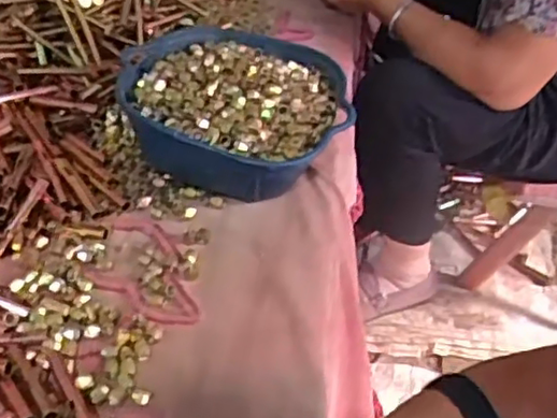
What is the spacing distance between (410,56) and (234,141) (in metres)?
0.39

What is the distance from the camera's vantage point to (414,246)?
1102 millimetres

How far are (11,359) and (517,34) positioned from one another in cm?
68.2

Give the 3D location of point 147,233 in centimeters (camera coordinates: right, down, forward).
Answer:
(-12.5, 2.4, 65.8)

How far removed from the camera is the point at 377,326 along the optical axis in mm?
1185

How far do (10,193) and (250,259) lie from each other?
226 millimetres

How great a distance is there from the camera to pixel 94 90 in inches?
29.90

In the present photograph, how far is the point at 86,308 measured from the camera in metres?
0.58

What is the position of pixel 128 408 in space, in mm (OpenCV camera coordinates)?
(-111, 149, 511)

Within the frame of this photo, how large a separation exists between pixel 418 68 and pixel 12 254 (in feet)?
1.86

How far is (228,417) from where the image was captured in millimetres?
514

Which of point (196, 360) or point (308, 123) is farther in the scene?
point (308, 123)

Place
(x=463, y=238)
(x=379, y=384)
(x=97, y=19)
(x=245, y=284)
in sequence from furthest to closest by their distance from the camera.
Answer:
1. (x=463, y=238)
2. (x=379, y=384)
3. (x=97, y=19)
4. (x=245, y=284)

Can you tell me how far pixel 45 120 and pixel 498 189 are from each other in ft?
2.29

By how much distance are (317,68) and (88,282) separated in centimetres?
34.0

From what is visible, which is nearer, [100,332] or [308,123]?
[100,332]

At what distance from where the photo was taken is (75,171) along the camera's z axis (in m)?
0.68

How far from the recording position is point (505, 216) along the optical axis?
115.7 cm

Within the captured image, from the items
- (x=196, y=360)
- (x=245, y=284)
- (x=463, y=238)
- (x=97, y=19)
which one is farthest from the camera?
(x=463, y=238)

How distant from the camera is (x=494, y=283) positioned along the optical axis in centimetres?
128.0

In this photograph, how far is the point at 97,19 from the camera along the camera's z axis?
84.9 cm

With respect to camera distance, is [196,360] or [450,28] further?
[450,28]

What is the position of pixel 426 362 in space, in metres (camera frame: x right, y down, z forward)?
(0.240, 0.250, 1.136)
